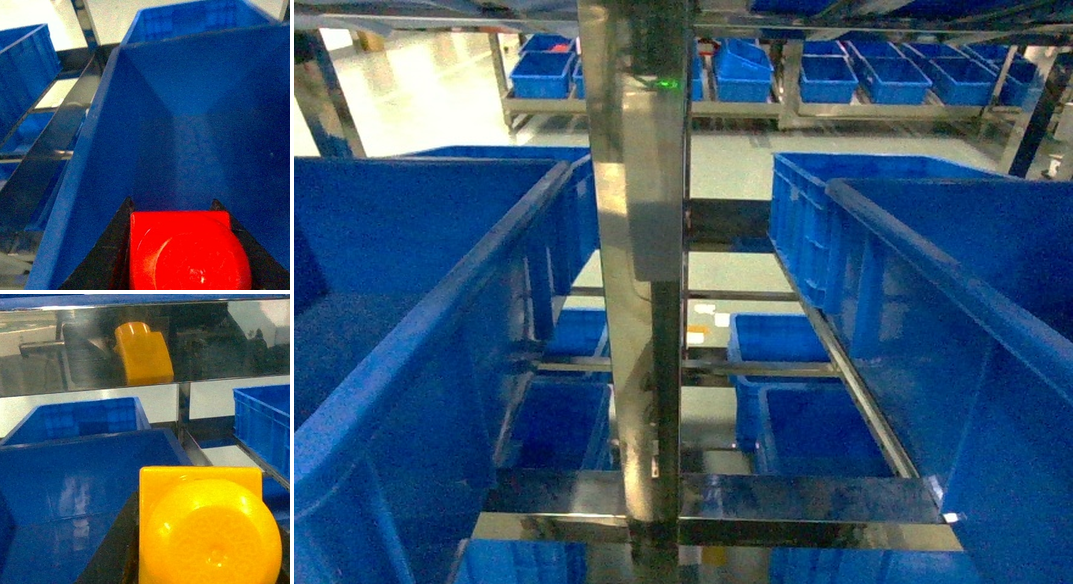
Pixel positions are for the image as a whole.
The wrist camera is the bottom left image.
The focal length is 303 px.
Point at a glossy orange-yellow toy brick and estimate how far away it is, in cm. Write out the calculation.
Position in the image: (203, 537)
Edge pixels: (139, 543), (281, 543)
Size in pixels = 281 − 139 = 142 px
Real size ≈ 3.0 cm
Depth = focal length × real size ÷ size in pixels = 303 × 3.0 ÷ 142 = 6.4 cm
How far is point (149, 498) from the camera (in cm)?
7.6
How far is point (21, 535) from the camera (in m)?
0.568
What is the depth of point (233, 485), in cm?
6.8
